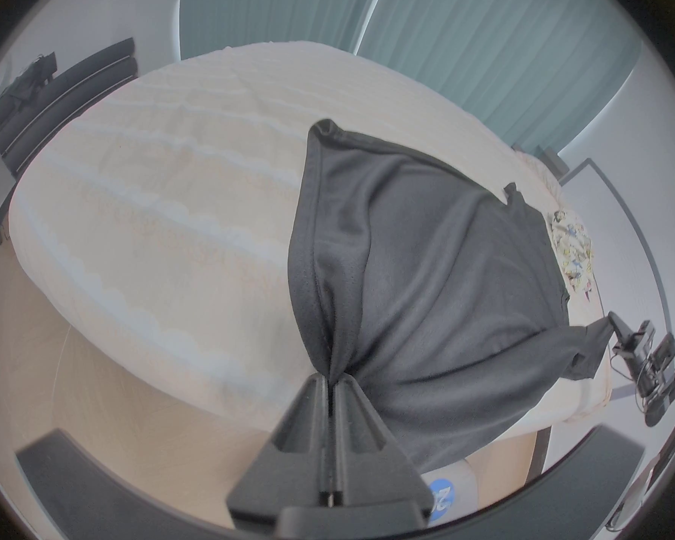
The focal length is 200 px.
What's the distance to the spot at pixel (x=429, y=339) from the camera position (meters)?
The depth is 0.129m.
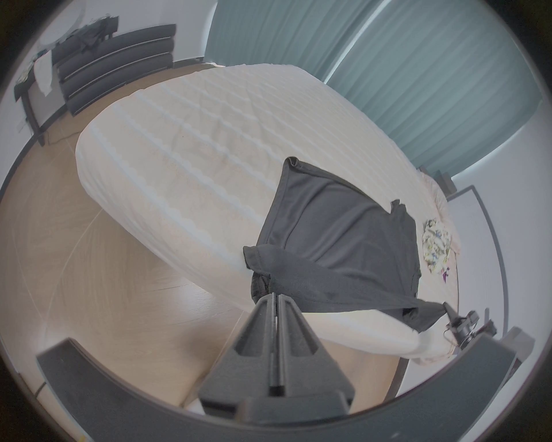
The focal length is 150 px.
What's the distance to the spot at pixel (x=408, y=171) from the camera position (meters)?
The depth is 0.820m.
